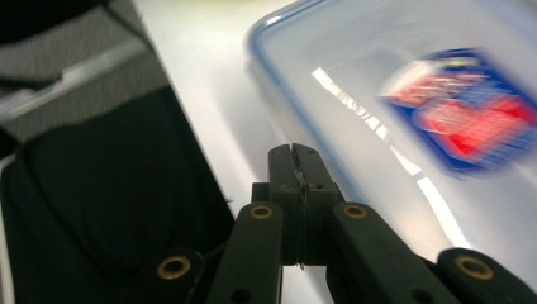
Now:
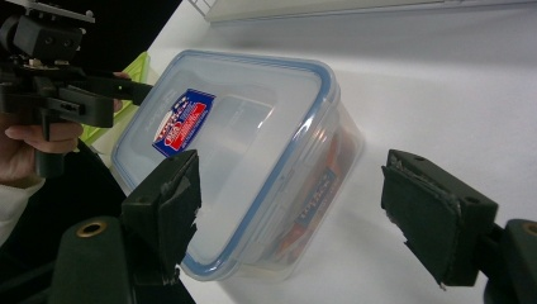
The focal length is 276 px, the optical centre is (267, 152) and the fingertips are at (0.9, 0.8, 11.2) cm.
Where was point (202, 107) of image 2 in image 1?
[528, 112]
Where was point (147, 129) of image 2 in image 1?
[354, 55]
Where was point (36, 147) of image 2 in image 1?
out of view
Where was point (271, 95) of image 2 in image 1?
out of view
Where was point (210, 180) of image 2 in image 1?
out of view
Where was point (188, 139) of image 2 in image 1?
[492, 156]
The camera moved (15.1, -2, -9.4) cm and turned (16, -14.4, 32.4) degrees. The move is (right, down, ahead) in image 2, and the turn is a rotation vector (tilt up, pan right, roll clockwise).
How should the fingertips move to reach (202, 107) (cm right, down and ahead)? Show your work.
Match in image 1: (528, 112)
Lens distortion: small
Without the rotation = (528, 112) rotated by (-16, 14.4, -32.4) degrees = (602, 1)
Shift in x = 602 − 202 = 400 px
Pixels from centre = 602 − 267 = 335 px
Depth = (focal length × move right − pixels from centre × move ahead) / shift = (276 × 15.1 − 335 × (-9.4)) / 400 = (4167.6 − (-3149)) / 400 = 7316.6 / 400 = 18.3 cm
Right of the camera = (x − centre x) × depth / focal length = (202 − 267) × 18.3 / 276 = -4.3 cm
Down from the camera = (y − centre y) × depth / focal length = (107 − 152) × 18.3 / 276 = -3.0 cm
From the fingertips = (right, down, depth) − fingertips = (-4.3, -3.0, 18.3) − (0.9, 0.8, 11.2) = (-5.2, -3.8, 7.1) cm
Between the fingers? no
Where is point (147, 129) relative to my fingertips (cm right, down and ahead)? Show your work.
Match in image 1: (354, 55)
Lens distortion: small
Without the rotation = (354, 55) rotated by (-16, 14.4, -32.4) degrees = (376, 77)
Shift in x = 376 − 147 = 229 px
Pixels from centre = 376 − 267 = 109 px
Depth = (focal length × move right − pixels from centre × move ahead) / shift = (276 × 15.1 − 109 × (-9.4)) / 229 = (4167.6 − (-1024.6)) / 229 = 5192.2 / 229 = 22.7 cm
Right of the camera = (x − centre x) × depth / focal length = (147 − 267) × 22.7 / 276 = -9.9 cm
Down from the camera = (y − centre y) × depth / focal length = (129 − 152) × 22.7 / 276 = -1.9 cm
From the fingertips = (right, down, depth) − fingertips = (-9.9, -1.9, 22.7) − (0.9, 0.8, 11.2) = (-10.8, -2.7, 11.5) cm
Between the fingers? no
